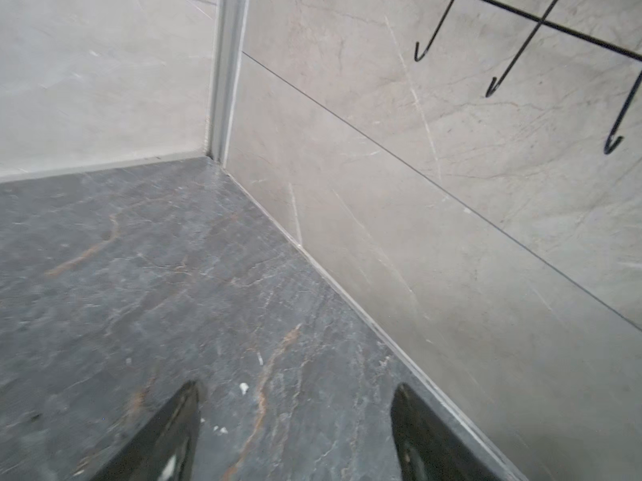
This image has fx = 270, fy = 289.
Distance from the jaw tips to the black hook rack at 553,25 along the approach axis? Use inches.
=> 8.6 in from the fingertips.
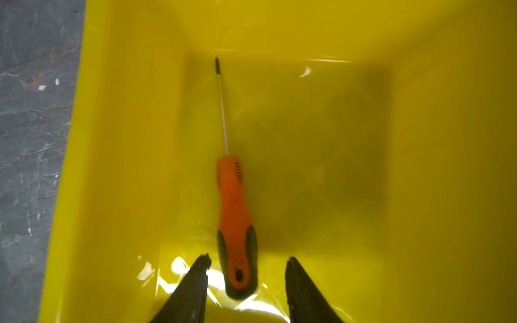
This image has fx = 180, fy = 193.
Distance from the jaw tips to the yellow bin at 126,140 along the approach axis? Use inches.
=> 0.8 in from the fingertips.
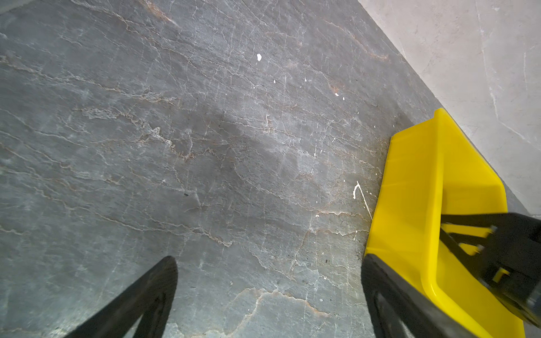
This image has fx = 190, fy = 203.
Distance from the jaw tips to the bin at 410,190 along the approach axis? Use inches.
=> 5.1 in from the fingertips.
